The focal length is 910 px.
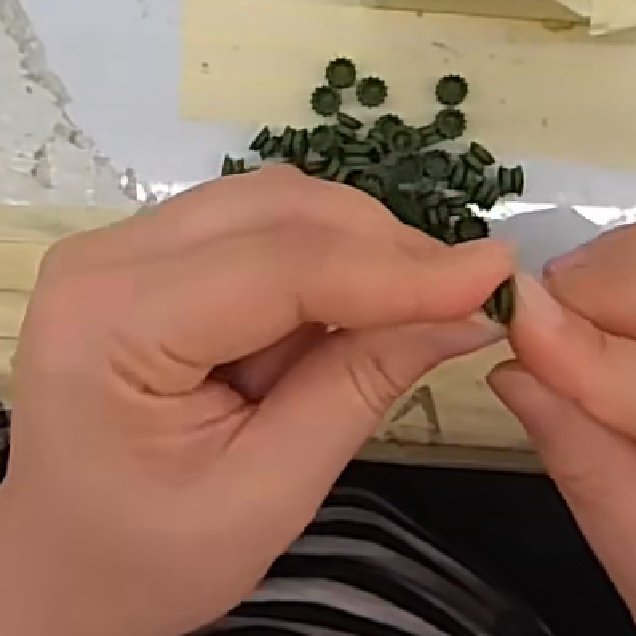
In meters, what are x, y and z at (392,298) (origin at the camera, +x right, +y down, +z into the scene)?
(0.013, -0.004, 0.165)

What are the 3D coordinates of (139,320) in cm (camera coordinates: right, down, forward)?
(-3.1, 0.0, 15.8)

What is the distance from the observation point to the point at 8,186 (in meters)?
0.262

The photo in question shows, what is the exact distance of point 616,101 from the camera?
264 mm

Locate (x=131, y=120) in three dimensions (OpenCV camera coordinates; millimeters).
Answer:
(-55, -58, 260)

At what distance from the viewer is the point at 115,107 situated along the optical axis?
260 millimetres

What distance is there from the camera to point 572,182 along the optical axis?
266 mm

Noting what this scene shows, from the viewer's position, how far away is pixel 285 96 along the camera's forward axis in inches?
10.11

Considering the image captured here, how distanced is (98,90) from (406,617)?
21.8 centimetres

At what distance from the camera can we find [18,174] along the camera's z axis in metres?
0.261

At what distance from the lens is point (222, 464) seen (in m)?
0.178

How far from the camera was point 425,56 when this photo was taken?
25.9 centimetres

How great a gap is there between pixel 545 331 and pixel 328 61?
0.117 m

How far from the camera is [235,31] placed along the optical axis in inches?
10.15
